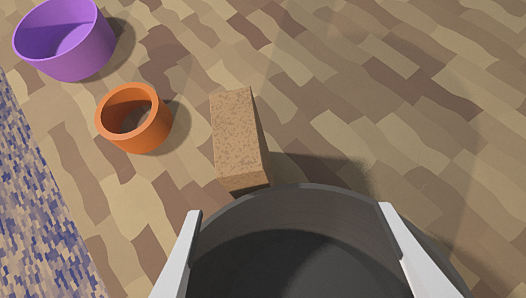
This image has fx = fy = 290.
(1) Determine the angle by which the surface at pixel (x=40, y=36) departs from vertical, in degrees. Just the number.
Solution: 6
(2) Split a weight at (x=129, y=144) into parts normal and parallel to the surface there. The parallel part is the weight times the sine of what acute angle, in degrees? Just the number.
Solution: 90
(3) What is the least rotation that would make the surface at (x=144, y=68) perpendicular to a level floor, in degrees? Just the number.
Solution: 90
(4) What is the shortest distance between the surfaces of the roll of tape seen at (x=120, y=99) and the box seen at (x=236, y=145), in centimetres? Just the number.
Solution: 12.1
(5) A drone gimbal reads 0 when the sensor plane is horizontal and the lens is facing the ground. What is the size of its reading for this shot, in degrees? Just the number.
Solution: 25
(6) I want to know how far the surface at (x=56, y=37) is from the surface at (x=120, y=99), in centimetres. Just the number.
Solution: 25.6
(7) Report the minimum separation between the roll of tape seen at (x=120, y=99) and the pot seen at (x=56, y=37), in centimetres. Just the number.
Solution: 10.6
